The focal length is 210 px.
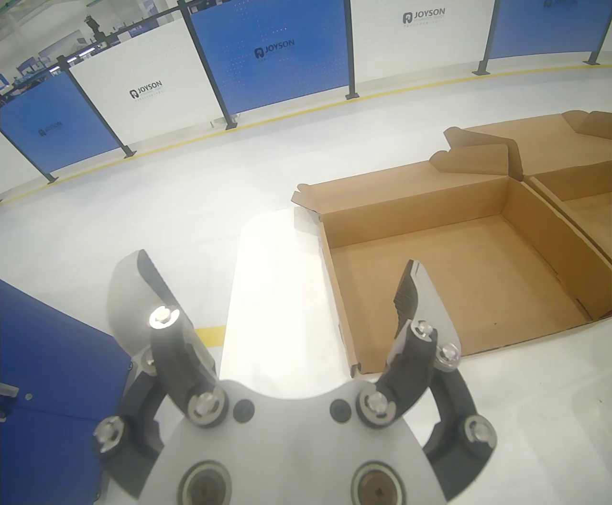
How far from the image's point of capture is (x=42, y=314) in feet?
2.135

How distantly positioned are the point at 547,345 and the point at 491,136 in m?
0.337

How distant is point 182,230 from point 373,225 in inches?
61.43

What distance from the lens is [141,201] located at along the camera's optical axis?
198.0cm

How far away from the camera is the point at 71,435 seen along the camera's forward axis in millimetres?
599

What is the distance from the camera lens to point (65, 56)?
216.1 centimetres

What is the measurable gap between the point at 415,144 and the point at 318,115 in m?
1.163

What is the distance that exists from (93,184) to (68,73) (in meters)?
1.100

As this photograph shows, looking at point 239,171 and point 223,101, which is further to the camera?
point 223,101

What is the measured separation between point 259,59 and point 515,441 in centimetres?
277.7

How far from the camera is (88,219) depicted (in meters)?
1.966

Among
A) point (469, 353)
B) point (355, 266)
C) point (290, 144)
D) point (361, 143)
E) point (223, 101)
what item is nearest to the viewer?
point (469, 353)

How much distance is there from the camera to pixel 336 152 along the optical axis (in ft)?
5.786

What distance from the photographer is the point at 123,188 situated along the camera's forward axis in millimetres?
2223

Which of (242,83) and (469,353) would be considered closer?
(469,353)

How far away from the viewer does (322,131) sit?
6.797ft

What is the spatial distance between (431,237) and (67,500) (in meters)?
1.091

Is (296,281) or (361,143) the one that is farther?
(361,143)

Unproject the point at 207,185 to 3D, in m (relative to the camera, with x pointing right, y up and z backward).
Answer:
(-0.782, 0.588, -1.914)

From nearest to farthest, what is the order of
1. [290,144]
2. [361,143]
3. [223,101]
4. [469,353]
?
[469,353], [361,143], [290,144], [223,101]

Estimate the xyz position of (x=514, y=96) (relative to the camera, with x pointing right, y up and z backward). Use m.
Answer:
(1.871, 1.309, -1.814)

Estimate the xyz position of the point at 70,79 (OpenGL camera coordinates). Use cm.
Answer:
(-234.7, 179.5, -223.1)

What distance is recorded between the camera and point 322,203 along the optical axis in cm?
39.7
